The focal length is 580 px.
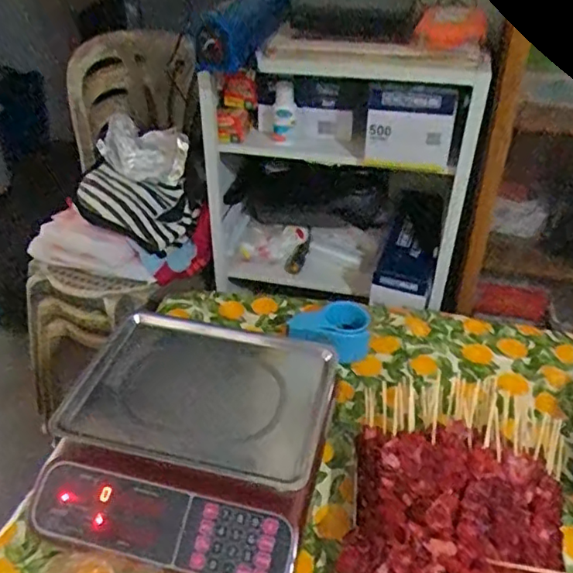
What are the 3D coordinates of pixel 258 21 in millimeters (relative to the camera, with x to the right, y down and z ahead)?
(-52, -489, 1069)

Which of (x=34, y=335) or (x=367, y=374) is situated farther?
(x=34, y=335)

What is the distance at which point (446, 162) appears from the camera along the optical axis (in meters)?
1.02

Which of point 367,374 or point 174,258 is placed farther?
point 174,258

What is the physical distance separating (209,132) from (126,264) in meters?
0.34

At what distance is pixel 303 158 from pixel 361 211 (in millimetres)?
173

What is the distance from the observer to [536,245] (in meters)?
1.13

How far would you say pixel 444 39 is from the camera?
91.1cm

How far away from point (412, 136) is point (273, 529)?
0.67 meters

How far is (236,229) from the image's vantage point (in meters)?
1.27

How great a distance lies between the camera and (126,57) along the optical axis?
1.24m

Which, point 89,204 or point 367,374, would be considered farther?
point 89,204

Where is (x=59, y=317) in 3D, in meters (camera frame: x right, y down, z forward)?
(-0.511, 0.069, 1.304)

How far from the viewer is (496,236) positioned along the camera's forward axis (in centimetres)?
113.0

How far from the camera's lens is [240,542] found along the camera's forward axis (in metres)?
0.65

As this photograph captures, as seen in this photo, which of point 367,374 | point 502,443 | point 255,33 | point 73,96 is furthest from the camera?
point 73,96

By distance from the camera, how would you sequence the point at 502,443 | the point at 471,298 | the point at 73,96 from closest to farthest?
the point at 502,443, the point at 471,298, the point at 73,96

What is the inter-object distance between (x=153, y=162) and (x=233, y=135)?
310 mm

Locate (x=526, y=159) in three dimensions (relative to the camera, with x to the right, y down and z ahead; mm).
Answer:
(431, -228, 1039)

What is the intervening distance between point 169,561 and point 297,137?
0.78m

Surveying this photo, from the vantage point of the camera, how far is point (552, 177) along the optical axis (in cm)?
105.3

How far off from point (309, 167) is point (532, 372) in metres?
0.58

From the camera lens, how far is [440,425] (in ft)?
2.23
